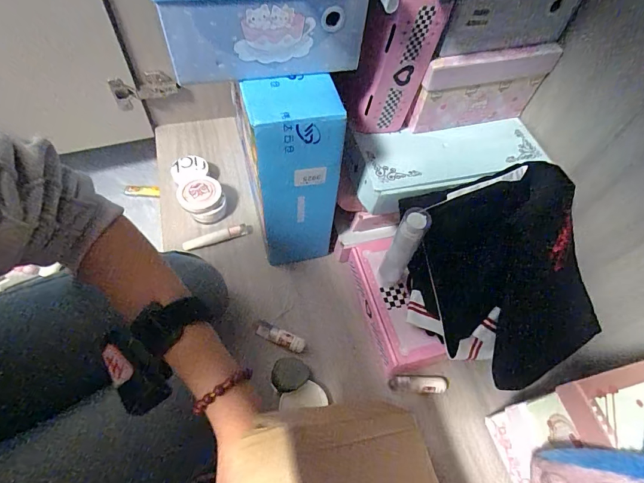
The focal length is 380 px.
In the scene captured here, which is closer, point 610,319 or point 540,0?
point 540,0

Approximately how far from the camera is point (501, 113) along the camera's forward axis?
56.3 centimetres

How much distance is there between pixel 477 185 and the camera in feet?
1.575

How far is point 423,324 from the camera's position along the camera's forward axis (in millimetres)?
496

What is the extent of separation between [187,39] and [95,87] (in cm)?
40.3

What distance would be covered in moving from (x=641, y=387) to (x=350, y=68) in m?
0.426

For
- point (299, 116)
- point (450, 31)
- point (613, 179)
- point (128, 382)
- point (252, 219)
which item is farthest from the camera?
point (252, 219)

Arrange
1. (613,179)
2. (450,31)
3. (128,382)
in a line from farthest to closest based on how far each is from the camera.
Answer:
1. (613,179)
2. (450,31)
3. (128,382)

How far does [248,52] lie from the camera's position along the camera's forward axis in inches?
15.33

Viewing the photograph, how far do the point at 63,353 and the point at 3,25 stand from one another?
0.541 m

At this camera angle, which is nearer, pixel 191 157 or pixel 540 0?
pixel 540 0

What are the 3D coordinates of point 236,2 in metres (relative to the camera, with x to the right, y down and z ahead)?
(-0.077, -0.215, 0.342)

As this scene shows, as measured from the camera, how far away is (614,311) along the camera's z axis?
48.8cm

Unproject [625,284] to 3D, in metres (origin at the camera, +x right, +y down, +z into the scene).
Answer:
(0.383, 0.055, 0.482)

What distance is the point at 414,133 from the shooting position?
552 mm

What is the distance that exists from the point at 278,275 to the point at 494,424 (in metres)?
0.364

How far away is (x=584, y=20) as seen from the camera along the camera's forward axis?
1.503 ft

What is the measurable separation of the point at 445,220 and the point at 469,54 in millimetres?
205

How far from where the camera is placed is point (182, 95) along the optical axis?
71.9 centimetres

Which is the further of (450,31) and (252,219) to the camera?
(252,219)

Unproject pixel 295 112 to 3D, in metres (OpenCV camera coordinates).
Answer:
(-0.027, -0.133, 0.394)

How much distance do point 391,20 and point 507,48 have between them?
0.176m

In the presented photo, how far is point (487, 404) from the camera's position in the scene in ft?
1.677
